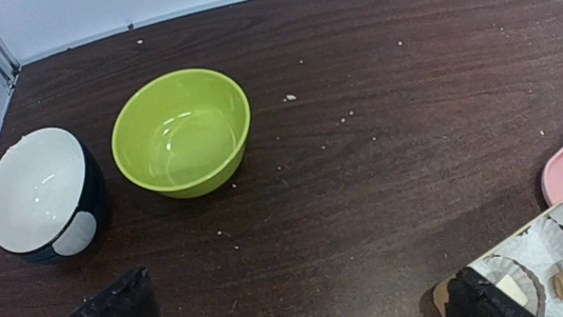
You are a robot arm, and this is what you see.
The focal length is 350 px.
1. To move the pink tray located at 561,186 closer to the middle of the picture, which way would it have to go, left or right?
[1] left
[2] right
1
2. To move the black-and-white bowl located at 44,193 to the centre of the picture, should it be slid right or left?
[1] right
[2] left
1
